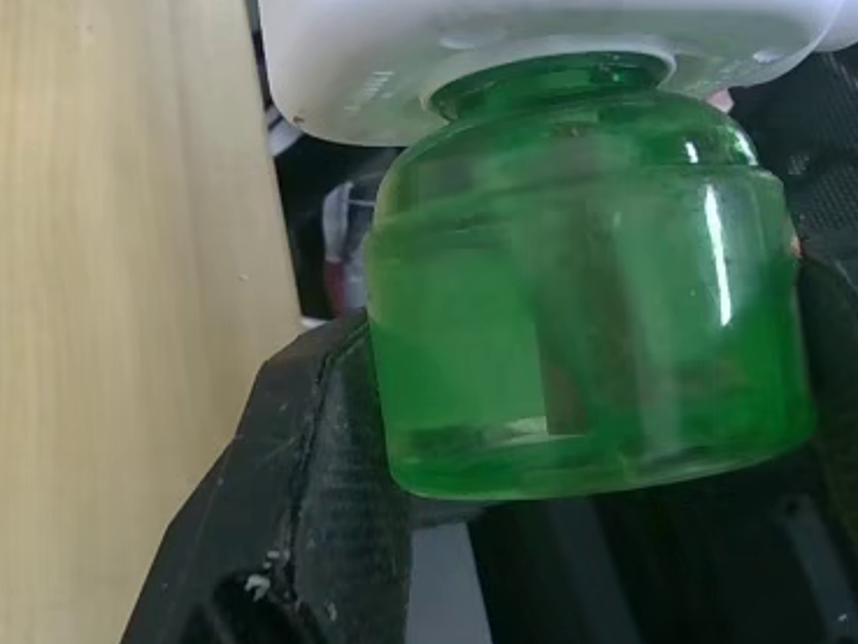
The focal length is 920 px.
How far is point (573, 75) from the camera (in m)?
0.08
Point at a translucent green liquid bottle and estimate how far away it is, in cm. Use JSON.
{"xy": [582, 249], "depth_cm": 7.7}
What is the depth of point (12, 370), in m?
0.20
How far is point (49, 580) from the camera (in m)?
0.19
